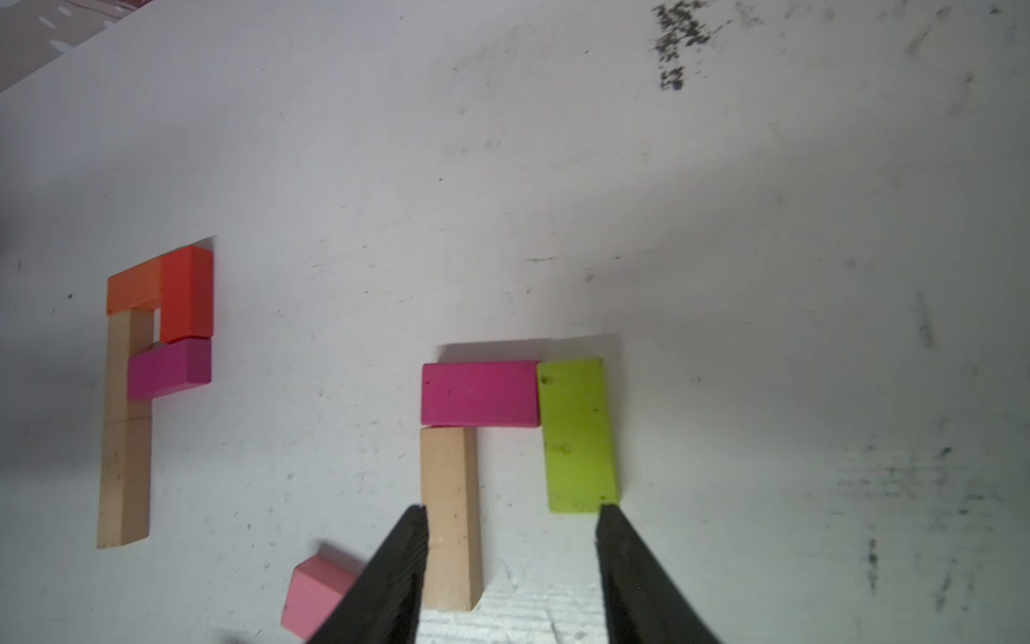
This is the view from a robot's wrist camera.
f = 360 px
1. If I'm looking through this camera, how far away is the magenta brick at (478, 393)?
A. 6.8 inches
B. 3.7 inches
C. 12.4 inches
A
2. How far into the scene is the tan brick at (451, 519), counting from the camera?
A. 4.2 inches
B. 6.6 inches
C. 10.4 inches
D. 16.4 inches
B
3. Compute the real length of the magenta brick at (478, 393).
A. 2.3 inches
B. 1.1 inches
A
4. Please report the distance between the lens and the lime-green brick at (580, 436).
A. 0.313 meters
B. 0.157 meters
B
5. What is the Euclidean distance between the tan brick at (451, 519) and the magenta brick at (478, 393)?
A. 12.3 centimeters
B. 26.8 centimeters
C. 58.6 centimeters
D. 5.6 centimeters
D
